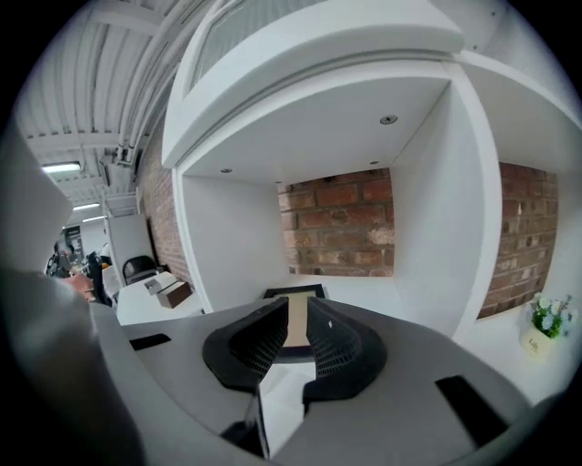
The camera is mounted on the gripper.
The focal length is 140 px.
> Give me the range from the camera to the surface at column 422, row 273.
11.8 cm
> What is the depth value of the surface at column 418, row 238?
13.0 cm
> Which of these two is further from the camera: the surface at column 248, row 268, the surface at column 175, row 285?
The surface at column 175, row 285
